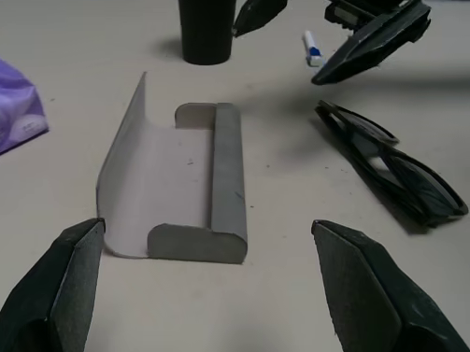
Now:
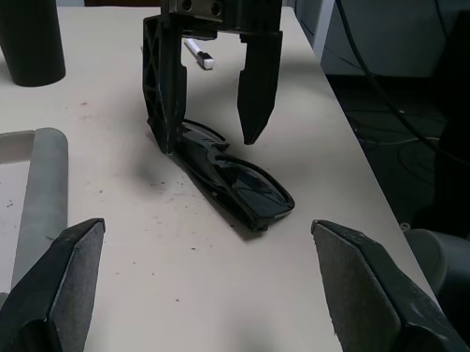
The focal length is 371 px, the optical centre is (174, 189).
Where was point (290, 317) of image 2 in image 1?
[454, 310]
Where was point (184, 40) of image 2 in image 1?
[347, 34]
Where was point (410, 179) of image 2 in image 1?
out of view
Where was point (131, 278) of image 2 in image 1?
[297, 243]
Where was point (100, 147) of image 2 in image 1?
[266, 127]
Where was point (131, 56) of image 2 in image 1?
[292, 45]
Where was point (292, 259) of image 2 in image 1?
[461, 259]
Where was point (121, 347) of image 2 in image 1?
[290, 295]
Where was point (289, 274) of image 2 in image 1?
[455, 273]
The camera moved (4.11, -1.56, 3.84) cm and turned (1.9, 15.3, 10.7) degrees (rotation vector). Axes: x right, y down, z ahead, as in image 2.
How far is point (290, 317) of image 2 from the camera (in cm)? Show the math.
In image 1: (454, 310)
Lens distortion: small
Corrected for the turn = (454, 310) rotated by (-1.9, -15.3, -10.7) degrees = (339, 266)
Parallax in y = 266 - 317 = -51 px
Pixels from centre = 266 - 189 = 77 px
Depth = (focal length * move down - pixels from centre * move ahead) / parallax = (371 * (-1.56) - 77 * 3.84) / (-51) = (-578.76 - 295.68) / (-51) = -874.44 / (-51) = 17.1 cm
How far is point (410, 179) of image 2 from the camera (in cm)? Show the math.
In image 1: out of view, so can't triangulate
Depth ≈ 133.2 cm
